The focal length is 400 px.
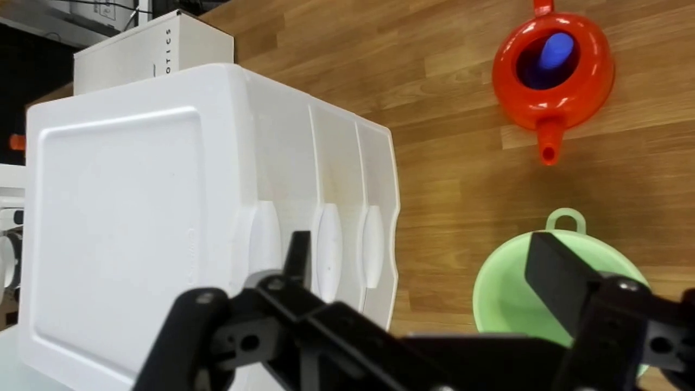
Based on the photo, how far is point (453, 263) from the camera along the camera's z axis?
0.494 m

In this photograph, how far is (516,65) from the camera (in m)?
0.387

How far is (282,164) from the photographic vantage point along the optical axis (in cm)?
30.1

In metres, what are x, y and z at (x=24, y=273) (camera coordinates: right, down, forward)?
(-0.359, 0.085, 0.444)

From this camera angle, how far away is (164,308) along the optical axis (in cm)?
31.5

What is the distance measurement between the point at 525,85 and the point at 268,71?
436 millimetres

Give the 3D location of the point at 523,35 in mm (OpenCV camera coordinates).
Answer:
(168, -155, 382)

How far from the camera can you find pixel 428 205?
513 millimetres

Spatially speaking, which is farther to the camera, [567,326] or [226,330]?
[567,326]

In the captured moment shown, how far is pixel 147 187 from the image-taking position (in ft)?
1.096

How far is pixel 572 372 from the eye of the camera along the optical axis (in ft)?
0.244

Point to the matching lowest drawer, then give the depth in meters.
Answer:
[378,163], 0.440 meters

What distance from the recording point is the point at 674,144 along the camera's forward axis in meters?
0.383

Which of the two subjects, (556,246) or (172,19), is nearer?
(556,246)

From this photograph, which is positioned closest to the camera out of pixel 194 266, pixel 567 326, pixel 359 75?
pixel 567 326

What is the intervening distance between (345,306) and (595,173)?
0.413m

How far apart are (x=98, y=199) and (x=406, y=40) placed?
41.0cm

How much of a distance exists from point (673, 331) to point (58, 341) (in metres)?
0.496
